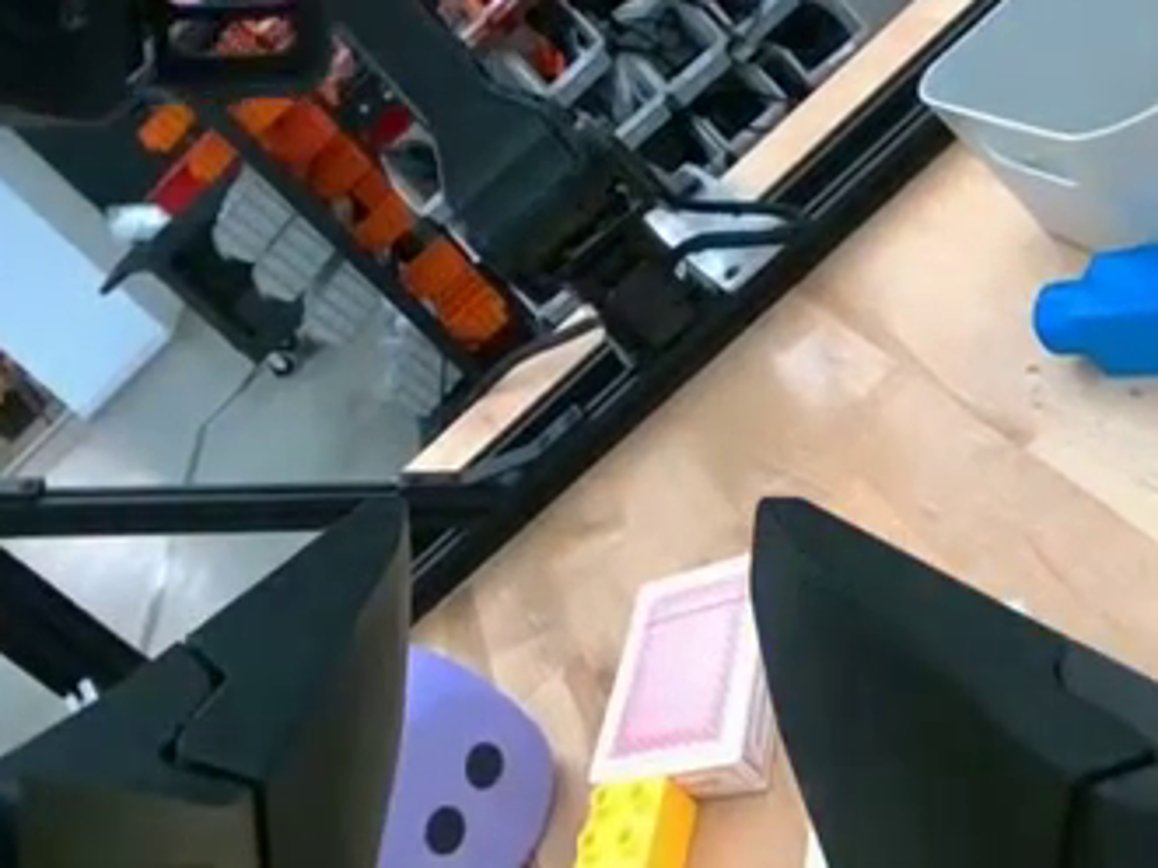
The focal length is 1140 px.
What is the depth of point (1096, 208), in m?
0.396
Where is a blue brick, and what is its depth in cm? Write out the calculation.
Location: (1142, 306)
Edge pixels: (1140, 246), (1140, 376)
Span in pixels = 376 − 246 = 130 px
Actual span ≈ 4.3 cm
Depth = focal length × actual span ÷ span in pixels = 1140 × 4.3 ÷ 130 = 37.7 cm
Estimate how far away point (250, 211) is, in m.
2.633
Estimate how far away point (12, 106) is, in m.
0.173
